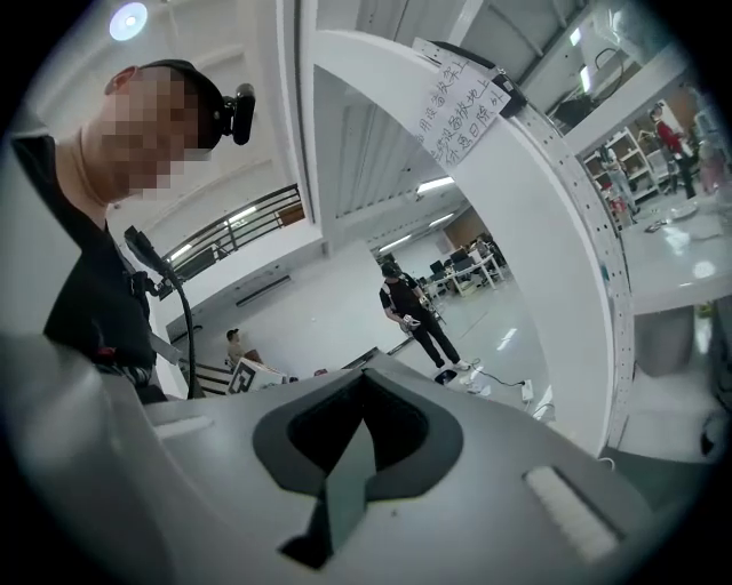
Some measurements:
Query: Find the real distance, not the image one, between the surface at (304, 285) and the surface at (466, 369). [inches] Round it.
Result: 130
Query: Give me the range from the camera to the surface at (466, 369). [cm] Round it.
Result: 183
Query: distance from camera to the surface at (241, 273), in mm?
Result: 2406
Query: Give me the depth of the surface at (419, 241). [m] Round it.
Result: 5.04
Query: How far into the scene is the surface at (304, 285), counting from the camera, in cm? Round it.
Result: 362
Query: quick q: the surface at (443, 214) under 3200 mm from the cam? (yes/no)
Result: No
